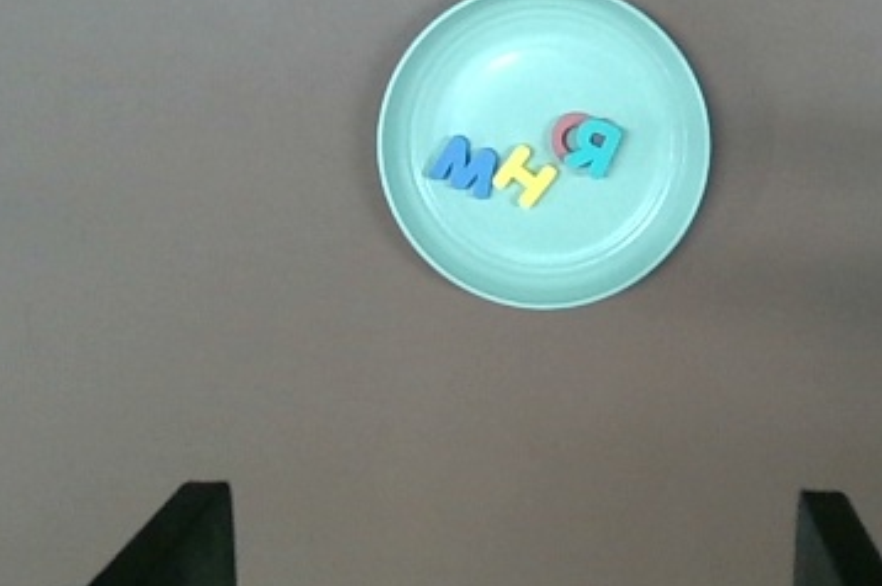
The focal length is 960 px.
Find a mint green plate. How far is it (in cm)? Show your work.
Position in the image: (523, 55)
Endpoints: (427, 28), (659, 259)
Apparent size = √((659 - 427)² + (259 - 28)²) = 327 px
Real size ≈ 19.8 cm
Distance from the camera = focal length × real size / apparent size = 960 × 19.8 / 327 = 58.1 cm
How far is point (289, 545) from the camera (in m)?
0.65
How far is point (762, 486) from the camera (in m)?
0.64
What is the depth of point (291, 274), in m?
0.61
